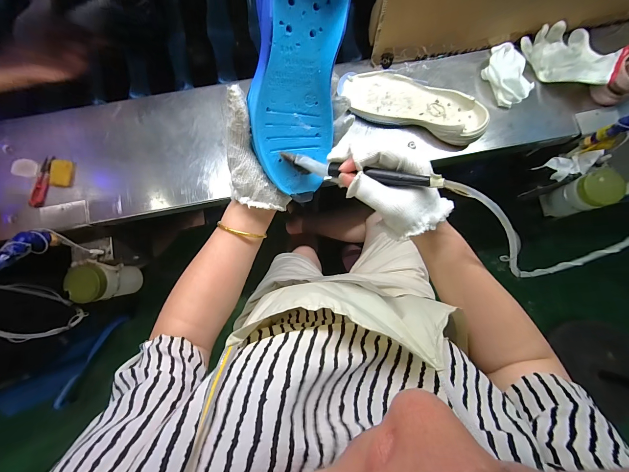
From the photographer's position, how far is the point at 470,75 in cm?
59.3

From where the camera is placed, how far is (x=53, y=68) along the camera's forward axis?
1.704 feet

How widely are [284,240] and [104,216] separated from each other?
0.547 meters

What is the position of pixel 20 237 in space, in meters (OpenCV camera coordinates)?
(-0.485, 0.003, 0.474)

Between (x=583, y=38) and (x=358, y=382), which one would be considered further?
(x=583, y=38)

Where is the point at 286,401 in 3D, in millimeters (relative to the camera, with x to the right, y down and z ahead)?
(-18, 104, 181)

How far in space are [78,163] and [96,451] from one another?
1.884 ft

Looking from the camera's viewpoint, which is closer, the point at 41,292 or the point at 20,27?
the point at 20,27

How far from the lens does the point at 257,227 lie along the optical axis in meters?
0.350

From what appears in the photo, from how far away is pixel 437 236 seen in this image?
0.941 feet

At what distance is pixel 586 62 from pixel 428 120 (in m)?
0.345

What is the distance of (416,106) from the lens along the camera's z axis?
22.07 inches

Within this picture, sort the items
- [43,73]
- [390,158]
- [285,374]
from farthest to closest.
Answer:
[43,73]
[390,158]
[285,374]

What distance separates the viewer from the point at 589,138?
565 millimetres

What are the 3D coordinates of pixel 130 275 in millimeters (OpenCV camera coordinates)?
(-426, 93, 667)

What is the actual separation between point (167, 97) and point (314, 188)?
1.446ft

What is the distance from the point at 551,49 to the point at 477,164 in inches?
17.09

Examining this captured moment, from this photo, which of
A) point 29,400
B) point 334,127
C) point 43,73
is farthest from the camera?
point 29,400

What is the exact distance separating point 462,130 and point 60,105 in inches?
33.93

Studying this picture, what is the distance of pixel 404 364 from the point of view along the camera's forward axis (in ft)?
0.823

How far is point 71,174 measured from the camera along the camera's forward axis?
55.7 cm

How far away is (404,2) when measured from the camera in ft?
1.505

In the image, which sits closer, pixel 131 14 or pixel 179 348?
pixel 179 348
